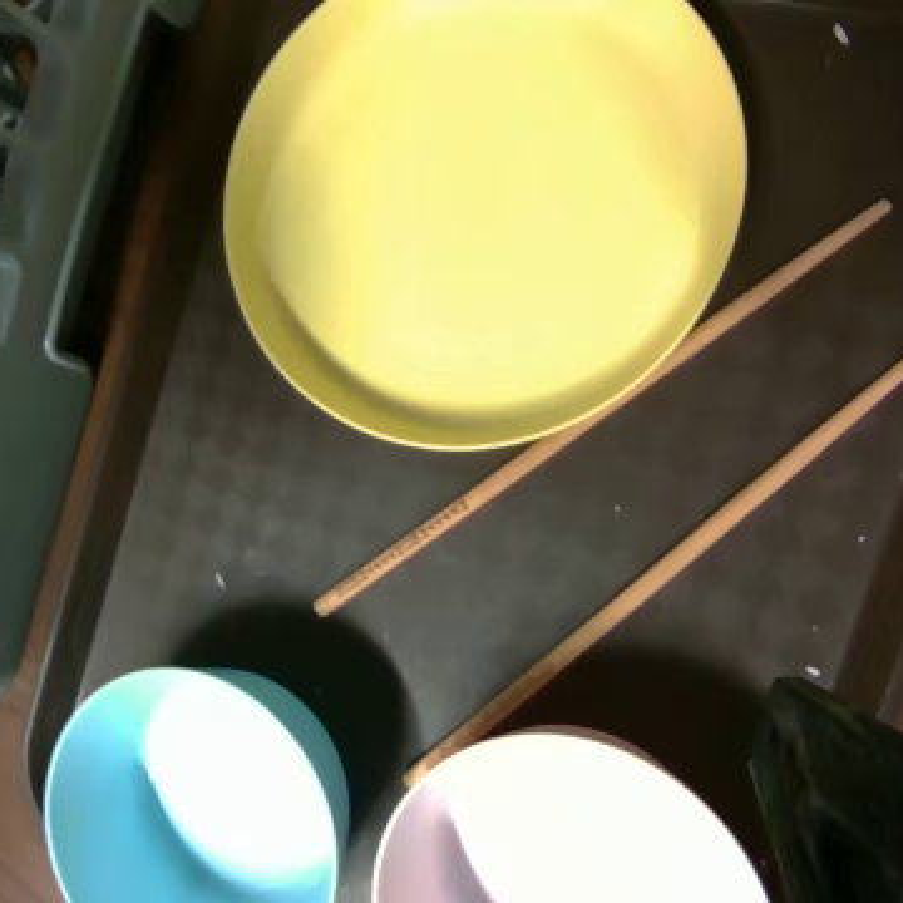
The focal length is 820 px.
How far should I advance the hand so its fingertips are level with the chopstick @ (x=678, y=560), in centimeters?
16.4 cm.
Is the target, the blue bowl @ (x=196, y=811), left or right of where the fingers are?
Left.
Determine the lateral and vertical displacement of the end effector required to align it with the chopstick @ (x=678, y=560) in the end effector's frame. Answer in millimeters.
Right by 113 mm / down by 79 mm.
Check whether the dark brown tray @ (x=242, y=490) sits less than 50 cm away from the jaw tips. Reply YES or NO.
YES.
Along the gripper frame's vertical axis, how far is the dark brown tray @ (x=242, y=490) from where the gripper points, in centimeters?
Down by 8.3 cm.
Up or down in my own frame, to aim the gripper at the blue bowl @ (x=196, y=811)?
Down.
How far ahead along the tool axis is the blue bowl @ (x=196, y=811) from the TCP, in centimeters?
17.2 cm.
